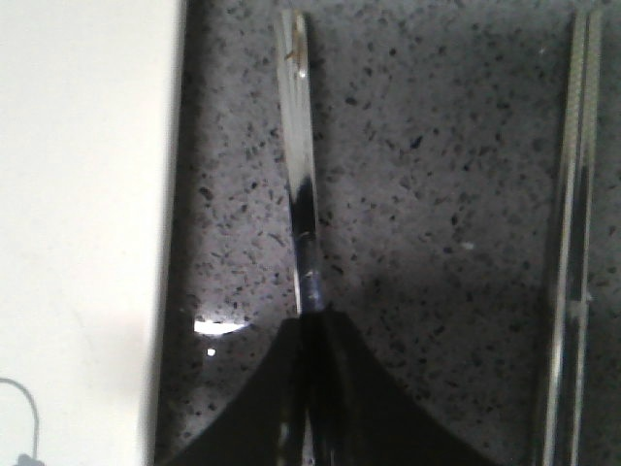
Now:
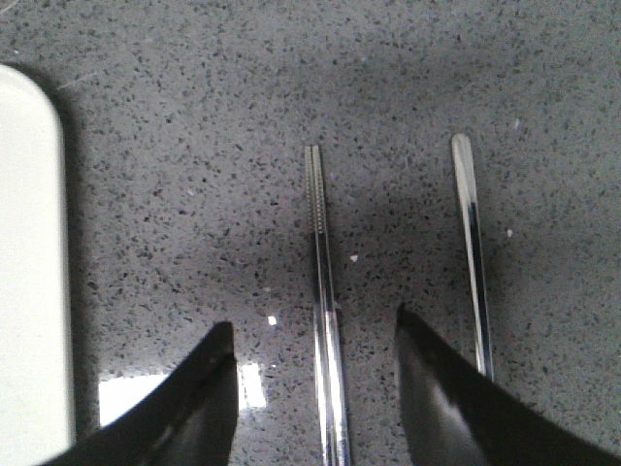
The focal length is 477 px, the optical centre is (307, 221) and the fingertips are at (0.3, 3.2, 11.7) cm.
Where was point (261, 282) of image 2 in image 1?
[460, 233]
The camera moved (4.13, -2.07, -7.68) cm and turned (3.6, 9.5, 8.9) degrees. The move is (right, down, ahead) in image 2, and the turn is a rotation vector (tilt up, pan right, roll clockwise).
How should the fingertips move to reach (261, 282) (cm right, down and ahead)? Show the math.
In image 1: (460, 233)
Lens distortion: small
Without the rotation = (460, 233) rotated by (-3.6, -9.5, -8.9) degrees = (379, 245)
Parallax in x = 379 - 261 = 118 px
Pixels from centre = 379 - 307 = 72 px
Depth = (focal length * move right - pixels from centre * move ahead) / parallax = (477 * 4.13 - 72 * (-7.68)) / 118 = (1970.01 - (-552.96)) / 118 = 2522.97 / 118 = 21.4 cm
Right of the camera = (x - centre x) * depth / focal length = (261 - 307) * 21.4 / 477 = -2.1 cm
Down from the camera = (y - centre y) * depth / focal length = (282 - 221) * 21.4 / 477 = 2.7 cm
From the fingertips = (right, down, depth) - fingertips = (-2.1, 2.7, 21.4) - (0.3, 3.2, 11.7) = (-2.4, -0.5, 9.7) cm
If I closed now, would that point be between the fingertips? no
